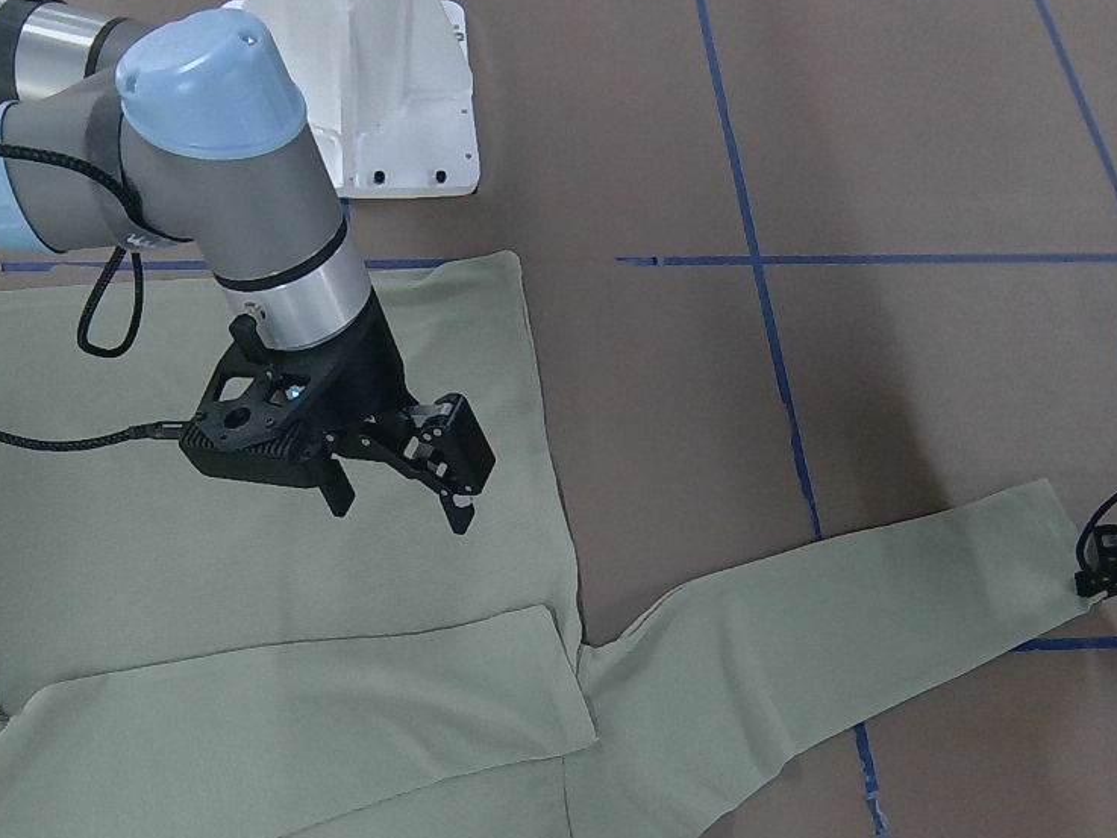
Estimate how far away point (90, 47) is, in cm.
61.4
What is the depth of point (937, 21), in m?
1.18
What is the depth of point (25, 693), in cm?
81.0
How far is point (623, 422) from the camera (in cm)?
94.0
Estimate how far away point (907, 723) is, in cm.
83.9
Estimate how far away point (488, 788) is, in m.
0.79
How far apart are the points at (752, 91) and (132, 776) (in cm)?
93.2
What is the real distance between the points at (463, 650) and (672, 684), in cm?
17.0
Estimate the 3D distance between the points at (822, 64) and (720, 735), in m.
0.76
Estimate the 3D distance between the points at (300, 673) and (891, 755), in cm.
46.7
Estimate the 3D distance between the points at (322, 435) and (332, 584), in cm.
25.3
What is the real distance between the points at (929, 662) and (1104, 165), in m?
0.62
